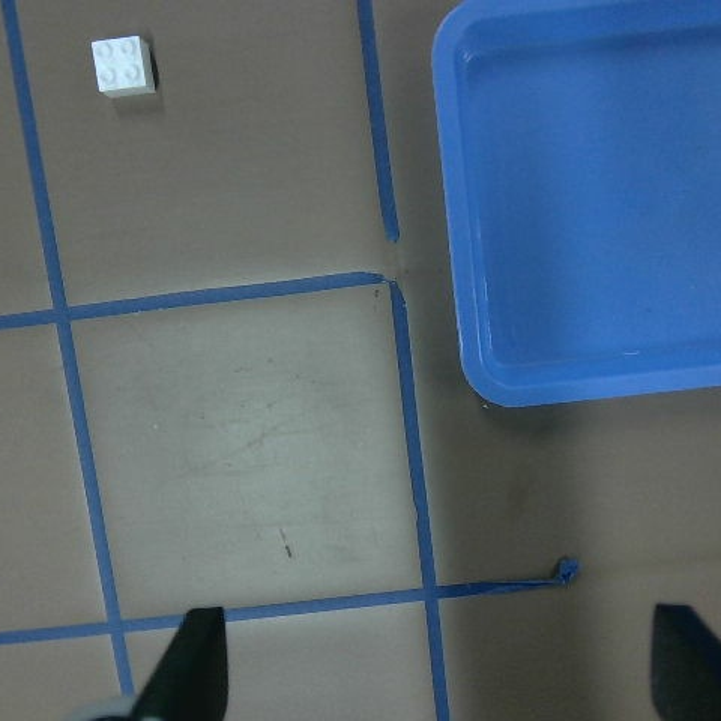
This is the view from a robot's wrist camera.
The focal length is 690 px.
From the camera's view, relative to the tray at pixel column 652, row 158, the white block at pixel column 122, row 59 is on the left.
Gripper direction (vertical, image) to get closer to the tray at pixel column 652, row 158: up.
The vertical direction in the image that takes the gripper toward the white block at pixel column 122, row 59 is up.
